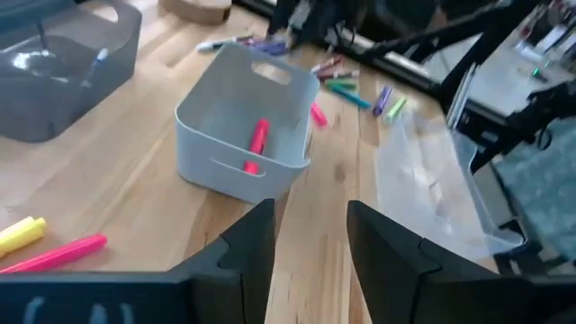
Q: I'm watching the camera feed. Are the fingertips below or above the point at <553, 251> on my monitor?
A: above
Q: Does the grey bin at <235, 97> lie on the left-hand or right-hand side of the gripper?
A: left
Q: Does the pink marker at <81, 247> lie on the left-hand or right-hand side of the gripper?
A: left
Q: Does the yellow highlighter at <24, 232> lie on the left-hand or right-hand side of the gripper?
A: left
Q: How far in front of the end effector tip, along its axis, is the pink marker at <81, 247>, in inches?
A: 4 inches
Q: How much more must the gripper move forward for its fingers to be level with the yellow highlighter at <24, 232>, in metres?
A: 0.09 metres
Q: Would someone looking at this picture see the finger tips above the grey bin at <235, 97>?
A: no
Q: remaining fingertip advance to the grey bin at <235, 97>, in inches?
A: 14 inches
